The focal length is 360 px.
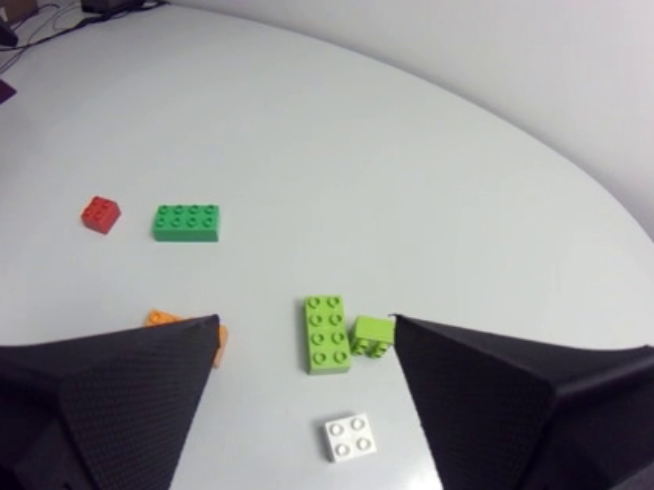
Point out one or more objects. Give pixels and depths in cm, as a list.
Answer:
- long lime brick (326, 333): 27.2 cm

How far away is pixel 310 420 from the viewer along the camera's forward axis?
0.809 feet

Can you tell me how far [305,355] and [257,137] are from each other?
28.4 cm

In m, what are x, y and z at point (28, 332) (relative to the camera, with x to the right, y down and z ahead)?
(-0.277, 0.086, 0.237)

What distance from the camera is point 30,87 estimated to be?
47.9 cm

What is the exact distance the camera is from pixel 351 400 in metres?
0.260

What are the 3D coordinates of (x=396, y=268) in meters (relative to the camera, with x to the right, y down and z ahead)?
(0.067, 0.023, 0.341)

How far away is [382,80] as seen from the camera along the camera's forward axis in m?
0.580

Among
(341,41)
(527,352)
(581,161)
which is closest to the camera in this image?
(527,352)

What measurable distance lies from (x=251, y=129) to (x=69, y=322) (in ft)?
1.055

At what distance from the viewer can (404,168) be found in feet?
1.421

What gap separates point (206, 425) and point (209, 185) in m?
0.250

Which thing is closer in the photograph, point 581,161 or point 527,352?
point 527,352

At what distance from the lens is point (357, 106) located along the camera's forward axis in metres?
0.509

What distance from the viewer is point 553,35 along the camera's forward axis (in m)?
0.417

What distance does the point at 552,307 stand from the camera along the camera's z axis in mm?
337

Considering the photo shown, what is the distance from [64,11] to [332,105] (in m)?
1.197

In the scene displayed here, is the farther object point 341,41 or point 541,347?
point 341,41
